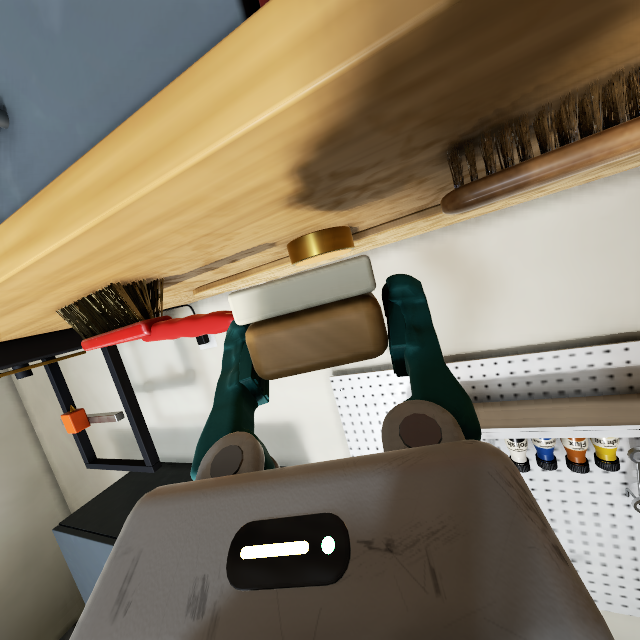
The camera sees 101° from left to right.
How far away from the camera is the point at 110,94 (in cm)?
13.1

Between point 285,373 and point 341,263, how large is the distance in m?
0.04

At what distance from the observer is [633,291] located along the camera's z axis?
47.0 centimetres

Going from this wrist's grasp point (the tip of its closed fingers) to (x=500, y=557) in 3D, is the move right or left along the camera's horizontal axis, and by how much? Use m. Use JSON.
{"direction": "right", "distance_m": 0.021}

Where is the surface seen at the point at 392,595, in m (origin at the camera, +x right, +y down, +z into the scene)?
(0.009, 0.034, 0.032)

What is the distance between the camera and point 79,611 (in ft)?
4.98

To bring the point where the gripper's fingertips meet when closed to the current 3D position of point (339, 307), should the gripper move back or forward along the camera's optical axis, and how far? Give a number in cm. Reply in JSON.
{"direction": "back", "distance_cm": 3.8}

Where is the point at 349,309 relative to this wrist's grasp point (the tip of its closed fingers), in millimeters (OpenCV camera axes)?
(8, -1, -39)

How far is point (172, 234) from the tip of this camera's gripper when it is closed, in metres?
0.12

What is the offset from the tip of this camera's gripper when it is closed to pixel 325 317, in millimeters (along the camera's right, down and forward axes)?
(1, 1, -37)

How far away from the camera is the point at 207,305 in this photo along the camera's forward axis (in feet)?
2.74

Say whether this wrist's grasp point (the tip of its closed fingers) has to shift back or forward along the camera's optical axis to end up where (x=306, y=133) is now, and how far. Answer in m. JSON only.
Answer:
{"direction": "back", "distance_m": 0.022}

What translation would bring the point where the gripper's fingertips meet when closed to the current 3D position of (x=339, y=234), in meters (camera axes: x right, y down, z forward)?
(0.020, -0.092, 0.162)

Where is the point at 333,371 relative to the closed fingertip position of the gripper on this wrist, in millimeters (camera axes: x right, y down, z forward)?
(36, 145, 600)

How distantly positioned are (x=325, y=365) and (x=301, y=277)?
31mm

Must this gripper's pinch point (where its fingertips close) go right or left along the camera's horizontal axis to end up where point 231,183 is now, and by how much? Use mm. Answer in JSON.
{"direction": "left", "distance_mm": 43}

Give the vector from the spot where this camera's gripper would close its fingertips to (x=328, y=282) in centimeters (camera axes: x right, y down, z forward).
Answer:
(0.2, -1.0, -4.0)

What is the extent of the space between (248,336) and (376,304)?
4.5cm

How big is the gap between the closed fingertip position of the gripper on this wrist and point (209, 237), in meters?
0.13

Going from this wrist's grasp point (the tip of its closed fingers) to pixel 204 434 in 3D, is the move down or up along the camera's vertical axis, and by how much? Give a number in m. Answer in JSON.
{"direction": "down", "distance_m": 0.038}
